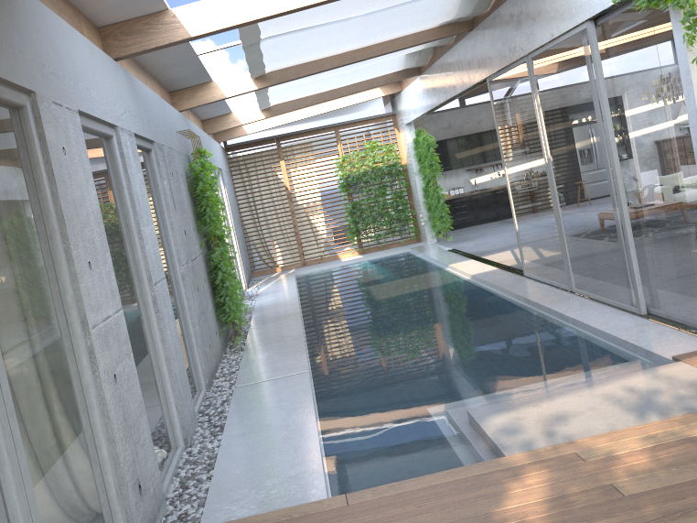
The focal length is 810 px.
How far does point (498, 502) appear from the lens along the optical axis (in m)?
4.11

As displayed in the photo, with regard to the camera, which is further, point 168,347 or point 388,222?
point 388,222

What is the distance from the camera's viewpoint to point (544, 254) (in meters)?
10.0

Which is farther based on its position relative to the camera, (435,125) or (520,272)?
(435,125)

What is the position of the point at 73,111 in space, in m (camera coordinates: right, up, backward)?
(-1.60, 0.88, -4.72)

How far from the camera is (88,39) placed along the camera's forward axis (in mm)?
5560

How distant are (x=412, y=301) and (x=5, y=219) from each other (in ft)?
27.0

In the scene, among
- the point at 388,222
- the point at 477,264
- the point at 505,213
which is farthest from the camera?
the point at 505,213

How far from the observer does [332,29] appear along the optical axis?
30.4 ft

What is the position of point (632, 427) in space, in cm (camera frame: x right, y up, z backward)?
(165, -96, -474)

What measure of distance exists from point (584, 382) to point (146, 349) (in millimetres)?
3208

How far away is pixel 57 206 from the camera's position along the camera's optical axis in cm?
406

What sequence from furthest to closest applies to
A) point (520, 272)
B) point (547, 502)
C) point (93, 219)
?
point (520, 272) → point (93, 219) → point (547, 502)

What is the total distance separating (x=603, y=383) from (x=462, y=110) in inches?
627

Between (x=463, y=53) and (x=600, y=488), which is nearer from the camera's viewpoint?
(x=600, y=488)

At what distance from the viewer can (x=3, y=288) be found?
128 inches

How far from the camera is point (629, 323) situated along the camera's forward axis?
23.9 ft

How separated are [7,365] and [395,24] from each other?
7.55 m

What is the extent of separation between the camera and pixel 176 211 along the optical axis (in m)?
8.23

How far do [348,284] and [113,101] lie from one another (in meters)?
8.89

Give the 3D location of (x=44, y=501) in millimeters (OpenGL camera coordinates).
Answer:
(-1199, -944, -3238)

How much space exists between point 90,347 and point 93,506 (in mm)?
770

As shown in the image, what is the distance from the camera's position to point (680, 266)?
671 cm
